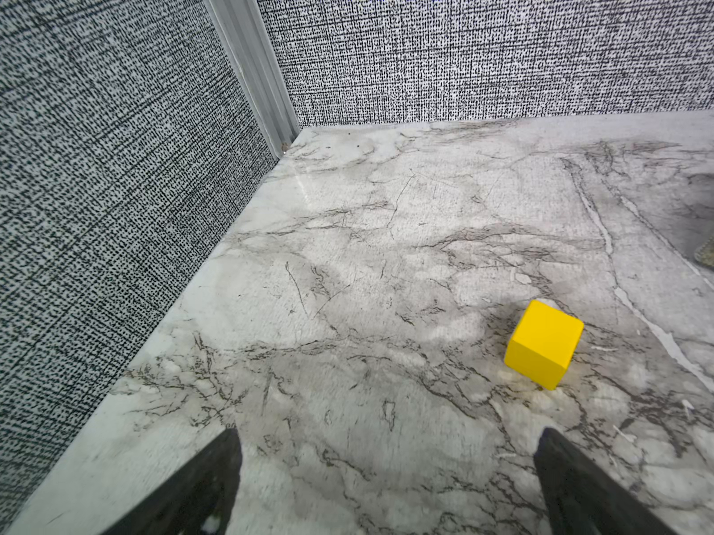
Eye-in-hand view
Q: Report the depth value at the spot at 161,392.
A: 0.217 m
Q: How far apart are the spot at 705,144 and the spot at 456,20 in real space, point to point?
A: 0.273 m
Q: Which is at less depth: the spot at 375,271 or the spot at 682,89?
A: The spot at 375,271
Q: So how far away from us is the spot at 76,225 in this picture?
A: 0.279 m
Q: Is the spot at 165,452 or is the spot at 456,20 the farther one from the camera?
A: The spot at 456,20
